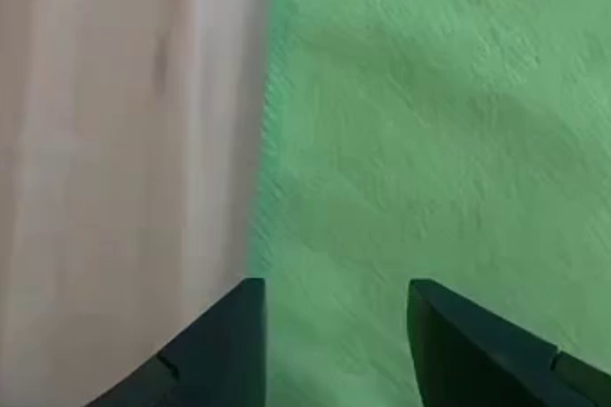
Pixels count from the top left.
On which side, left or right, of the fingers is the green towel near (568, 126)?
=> Right.
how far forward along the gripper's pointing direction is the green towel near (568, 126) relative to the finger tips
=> 0.045m.
